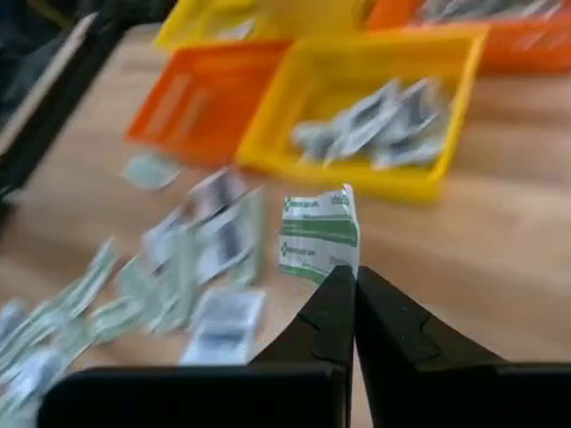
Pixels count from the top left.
### Distance from point (369, 115) to point (333, 334) (cm)? Format: JSON
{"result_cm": 24.9}

### In this picture, how far from the camera is point (283, 277) (cm)? Format: JSON
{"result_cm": 29.3}

### Guess how far point (333, 334) is from the lens. (in cm) Format: JSON
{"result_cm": 6.6}

### Next: point (151, 202) or the yellow basket at pixel (408, 88), which is closer to the camera? Format: JSON
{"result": "yellow basket at pixel (408, 88)"}

### What's the z-distance of point (133, 157) from the camera (cm)? Format: JSON
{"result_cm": 46.7}

### Determine whether point (558, 144) is located at a distance greater than 10 cm from the camera. Format: JSON
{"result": true}

### For my depth test, please say which of point (369, 115) and point (529, 224) is the farther object. Format: JSON
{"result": "point (369, 115)"}

